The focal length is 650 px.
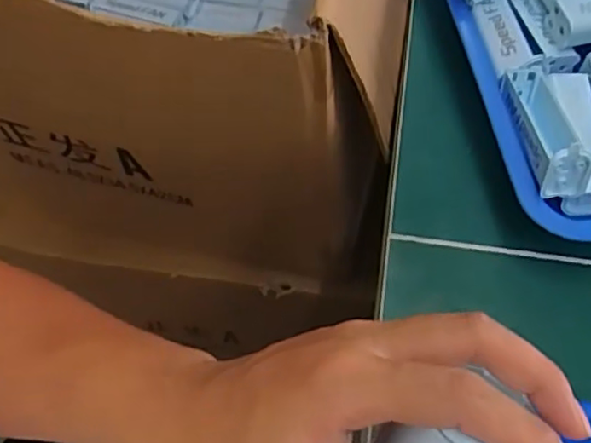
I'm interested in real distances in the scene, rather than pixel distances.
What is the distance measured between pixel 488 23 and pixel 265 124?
186mm

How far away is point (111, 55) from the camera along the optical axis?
16.02 inches

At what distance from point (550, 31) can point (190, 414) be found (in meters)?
0.378

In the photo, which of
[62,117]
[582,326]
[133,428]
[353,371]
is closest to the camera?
[353,371]

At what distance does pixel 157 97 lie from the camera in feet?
1.473

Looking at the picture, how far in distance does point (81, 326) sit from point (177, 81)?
0.177 meters

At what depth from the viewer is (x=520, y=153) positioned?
0.411m

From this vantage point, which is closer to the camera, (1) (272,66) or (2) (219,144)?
(1) (272,66)

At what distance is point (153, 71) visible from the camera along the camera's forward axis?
0.413 metres

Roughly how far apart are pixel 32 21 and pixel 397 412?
1.069 feet

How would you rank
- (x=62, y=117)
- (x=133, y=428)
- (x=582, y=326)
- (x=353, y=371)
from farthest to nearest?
1. (x=62, y=117)
2. (x=582, y=326)
3. (x=133, y=428)
4. (x=353, y=371)

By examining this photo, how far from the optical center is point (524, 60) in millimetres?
446

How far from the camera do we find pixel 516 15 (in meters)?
0.477

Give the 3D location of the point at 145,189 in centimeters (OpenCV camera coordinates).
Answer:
(-13.9, -3.0, 61.1)

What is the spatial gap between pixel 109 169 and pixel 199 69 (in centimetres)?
22.7

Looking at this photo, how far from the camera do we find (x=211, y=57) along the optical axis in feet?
1.239

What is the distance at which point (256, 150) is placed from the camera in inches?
19.43

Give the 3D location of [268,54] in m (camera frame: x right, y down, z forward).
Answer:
(-0.015, -0.094, 0.363)

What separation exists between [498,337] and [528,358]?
0.013 meters

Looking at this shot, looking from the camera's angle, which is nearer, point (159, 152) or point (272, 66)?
point (272, 66)

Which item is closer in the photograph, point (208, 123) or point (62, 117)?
point (208, 123)

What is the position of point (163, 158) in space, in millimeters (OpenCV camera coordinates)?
(-109, -53, 542)

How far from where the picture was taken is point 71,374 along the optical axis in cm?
29.1
